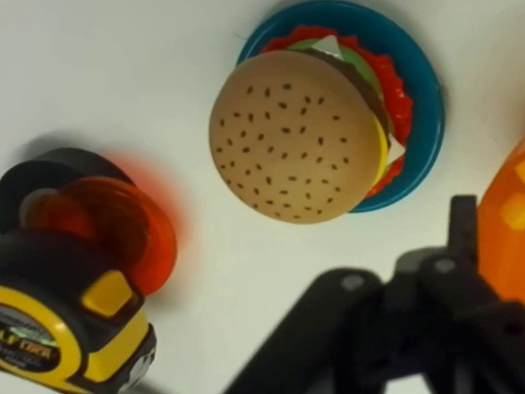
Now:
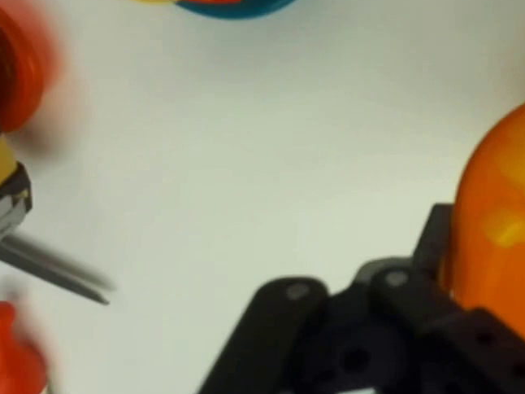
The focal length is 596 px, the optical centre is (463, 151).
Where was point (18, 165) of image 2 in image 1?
[149, 327]
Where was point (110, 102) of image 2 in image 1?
[226, 266]
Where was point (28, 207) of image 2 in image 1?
[152, 359]
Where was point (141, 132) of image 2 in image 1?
[250, 291]
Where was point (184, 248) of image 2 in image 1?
hidden
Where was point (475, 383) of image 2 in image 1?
on the gripper
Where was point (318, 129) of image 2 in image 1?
hidden
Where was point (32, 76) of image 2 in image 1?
[168, 251]
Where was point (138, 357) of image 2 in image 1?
out of view
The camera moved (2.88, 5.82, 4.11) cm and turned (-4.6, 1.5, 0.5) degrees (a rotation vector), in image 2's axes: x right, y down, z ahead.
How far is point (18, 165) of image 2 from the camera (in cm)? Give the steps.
In image 1: (149, 327)
Lens distortion: small
Without the rotation = (149, 327) rotated by (4.6, -1.5, -0.5) degrees = (137, 281)
Disparity in x = 137 - 18 = 119 px
Pixels from centre = 137 - 463 = -326 px
Depth = (focal length * move right - pixels from centre * move ahead) / disparity = (596 * 2.88 - (-326) * 4.11) / 119 = (1716.48 - (-1339.86)) / 119 = 3056.34 / 119 = 25.7 cm
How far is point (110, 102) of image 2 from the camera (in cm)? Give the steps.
In image 1: (226, 266)
Lens distortion: small
Without the rotation = (226, 266) rotated by (4.6, -1.5, -0.5) degrees = (212, 220)
Disparity in y = 220 - 102 = 118 px
Pixels from centre = 220 - 151 = 69 px
Depth = (focal length * move down - pixels from centre * move ahead) / disparity = (596 * 5.82 - 69 * 4.11) / 118 = (3468.72 - 283.59) / 118 = 3185.13 / 118 = 27.0 cm
